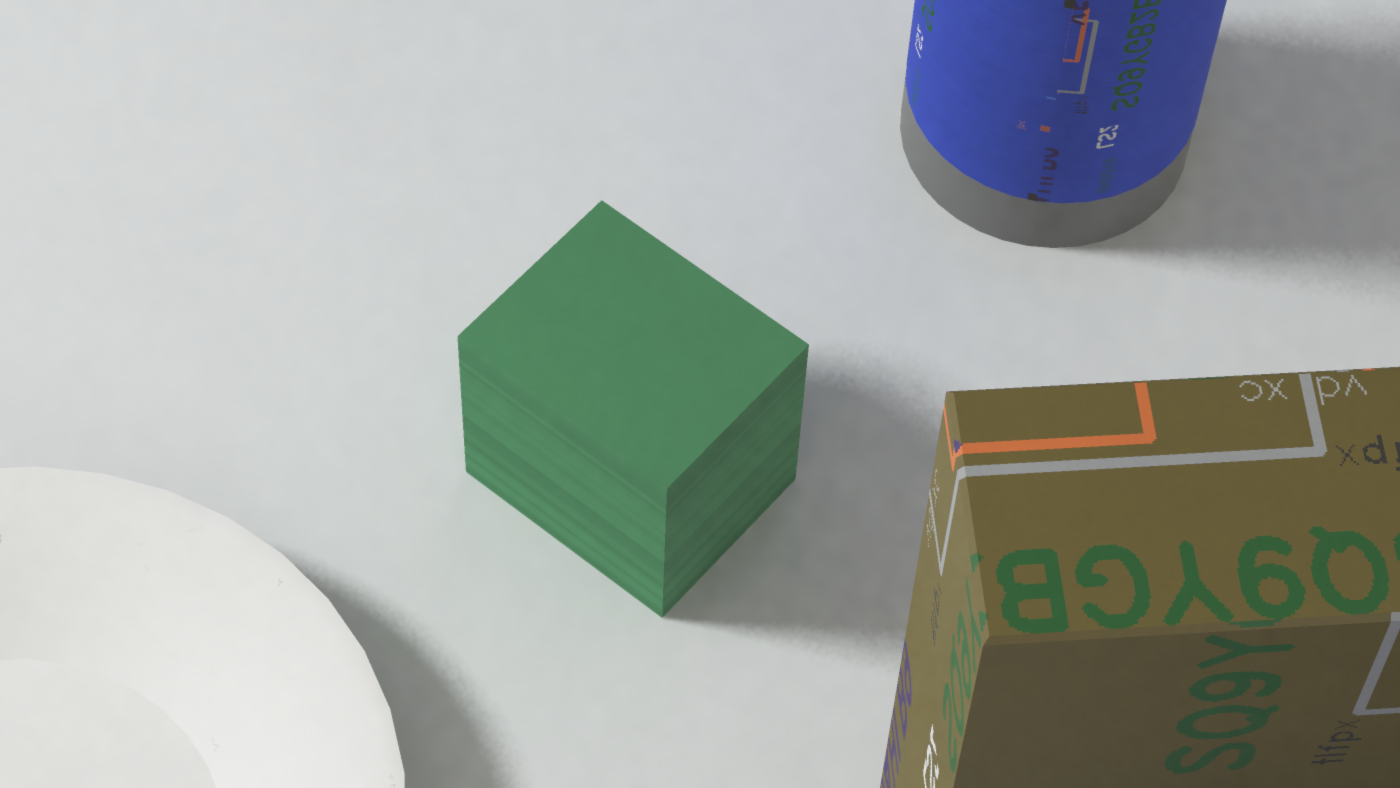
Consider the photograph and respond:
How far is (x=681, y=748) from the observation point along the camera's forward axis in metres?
0.58

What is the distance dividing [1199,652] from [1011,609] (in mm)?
24

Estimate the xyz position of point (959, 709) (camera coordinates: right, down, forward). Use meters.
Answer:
(0.033, 0.040, 0.418)

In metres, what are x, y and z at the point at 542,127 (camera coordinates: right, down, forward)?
(-0.031, -0.053, 0.657)

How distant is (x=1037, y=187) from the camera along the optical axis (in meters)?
0.63

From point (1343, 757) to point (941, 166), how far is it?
232 millimetres

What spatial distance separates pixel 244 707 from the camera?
0.57 metres

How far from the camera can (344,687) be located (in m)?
0.57

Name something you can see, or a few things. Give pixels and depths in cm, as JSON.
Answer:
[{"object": "block", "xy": [631, 406], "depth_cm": 56.8}]

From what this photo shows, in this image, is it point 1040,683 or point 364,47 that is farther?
point 364,47

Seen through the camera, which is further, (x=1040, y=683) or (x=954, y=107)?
(x=954, y=107)

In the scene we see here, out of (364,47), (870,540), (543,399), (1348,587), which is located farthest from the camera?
(364,47)

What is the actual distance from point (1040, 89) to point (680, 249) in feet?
0.27

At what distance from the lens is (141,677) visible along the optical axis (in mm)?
583

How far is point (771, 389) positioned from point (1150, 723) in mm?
169

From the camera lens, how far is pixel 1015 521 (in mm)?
404

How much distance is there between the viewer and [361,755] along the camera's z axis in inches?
22.16

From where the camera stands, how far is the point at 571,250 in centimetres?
58.6
